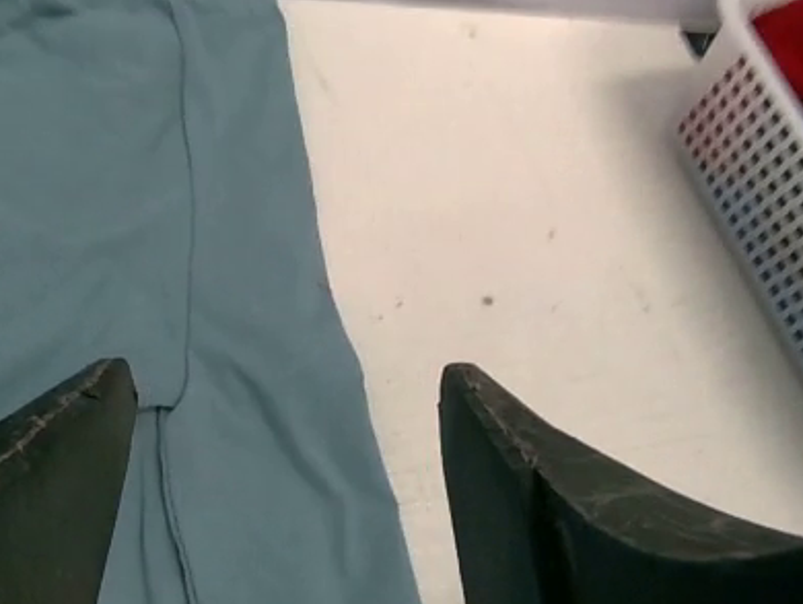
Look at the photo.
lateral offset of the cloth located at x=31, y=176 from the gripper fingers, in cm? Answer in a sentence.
The left/right gap between the gripper fingers and the cloth located at x=31, y=176 measures 12.7 centimetres to the left.

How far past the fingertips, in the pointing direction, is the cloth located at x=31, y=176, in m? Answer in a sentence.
The gripper's remaining advance to be level with the cloth located at x=31, y=176 is 0.198 metres.

